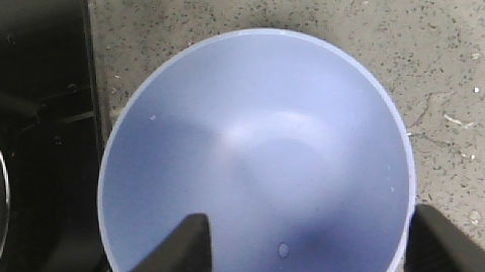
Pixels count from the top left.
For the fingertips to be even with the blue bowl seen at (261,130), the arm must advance 185 millimeters.
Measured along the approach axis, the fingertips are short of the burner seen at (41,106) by 220 millimeters.
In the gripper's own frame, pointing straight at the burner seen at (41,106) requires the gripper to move down.
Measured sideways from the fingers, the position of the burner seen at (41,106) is 179 millimeters left.
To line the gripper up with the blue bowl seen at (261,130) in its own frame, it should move 29 millimeters left and 49 millimeters down.
